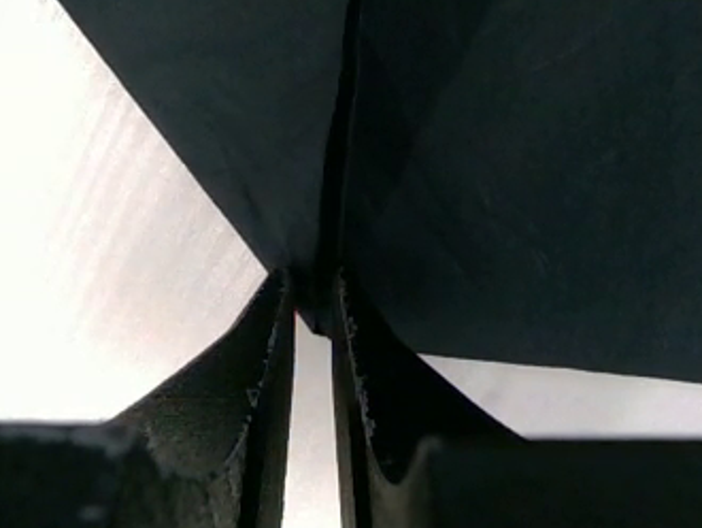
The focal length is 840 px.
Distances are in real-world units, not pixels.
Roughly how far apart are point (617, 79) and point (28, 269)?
0.115 meters

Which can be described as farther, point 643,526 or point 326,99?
point 326,99

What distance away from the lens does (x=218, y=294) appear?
0.525 ft

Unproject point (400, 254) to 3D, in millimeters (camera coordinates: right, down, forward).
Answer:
(9, -2, 151)

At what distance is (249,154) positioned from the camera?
145 millimetres

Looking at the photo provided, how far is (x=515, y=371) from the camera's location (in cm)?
15.9

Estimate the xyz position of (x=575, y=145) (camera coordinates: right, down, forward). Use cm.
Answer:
(3.8, -2.0, 14.0)

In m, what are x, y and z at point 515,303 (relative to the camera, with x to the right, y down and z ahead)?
(0.030, 0.007, 0.153)

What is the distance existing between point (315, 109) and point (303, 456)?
7.2 cm

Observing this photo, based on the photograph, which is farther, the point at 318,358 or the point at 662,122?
the point at 318,358

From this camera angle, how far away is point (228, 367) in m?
0.101

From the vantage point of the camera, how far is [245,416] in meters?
0.086

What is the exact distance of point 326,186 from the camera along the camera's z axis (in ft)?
0.473

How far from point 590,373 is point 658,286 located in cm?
2.1

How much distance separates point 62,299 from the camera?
6.46 inches

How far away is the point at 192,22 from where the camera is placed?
13.6 centimetres

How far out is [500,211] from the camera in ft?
0.480

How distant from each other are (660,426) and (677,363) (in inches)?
0.56

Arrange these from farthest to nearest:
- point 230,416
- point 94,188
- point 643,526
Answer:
point 94,188 > point 230,416 > point 643,526

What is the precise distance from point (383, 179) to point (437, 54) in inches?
0.93

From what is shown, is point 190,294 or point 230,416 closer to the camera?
point 230,416

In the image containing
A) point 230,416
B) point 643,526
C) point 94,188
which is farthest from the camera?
point 94,188
